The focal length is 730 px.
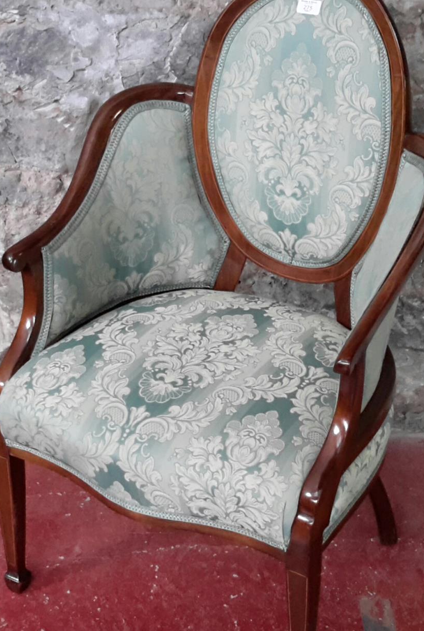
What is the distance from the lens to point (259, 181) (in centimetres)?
140

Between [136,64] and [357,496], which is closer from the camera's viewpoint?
[357,496]

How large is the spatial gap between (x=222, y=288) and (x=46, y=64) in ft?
1.97

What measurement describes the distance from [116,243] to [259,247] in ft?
0.93

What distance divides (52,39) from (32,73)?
84 millimetres

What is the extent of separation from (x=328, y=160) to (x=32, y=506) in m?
1.02

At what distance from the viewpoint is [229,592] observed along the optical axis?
4.72 ft

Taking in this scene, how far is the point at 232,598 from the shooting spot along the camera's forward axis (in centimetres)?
143

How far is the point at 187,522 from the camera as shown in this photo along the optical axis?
1.11 meters

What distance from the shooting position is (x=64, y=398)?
3.87 feet

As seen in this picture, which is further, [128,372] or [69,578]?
[69,578]

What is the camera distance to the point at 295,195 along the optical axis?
137 centimetres

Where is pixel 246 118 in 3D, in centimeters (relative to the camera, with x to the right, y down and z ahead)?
(6, -37, 138)

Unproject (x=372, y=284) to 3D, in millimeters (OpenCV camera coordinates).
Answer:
(259, -50, 1168)

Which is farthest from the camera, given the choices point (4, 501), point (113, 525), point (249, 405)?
point (113, 525)

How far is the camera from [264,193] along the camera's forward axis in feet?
4.59

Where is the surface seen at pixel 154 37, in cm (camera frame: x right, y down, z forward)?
(-12, -57, 151)

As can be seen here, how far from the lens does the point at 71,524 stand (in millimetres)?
1621

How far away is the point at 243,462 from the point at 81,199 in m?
0.58

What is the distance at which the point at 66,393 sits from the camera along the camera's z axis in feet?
3.88

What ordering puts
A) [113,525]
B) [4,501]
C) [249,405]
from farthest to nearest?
1. [113,525]
2. [4,501]
3. [249,405]

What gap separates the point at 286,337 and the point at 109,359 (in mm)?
308

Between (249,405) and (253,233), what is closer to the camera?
(249,405)
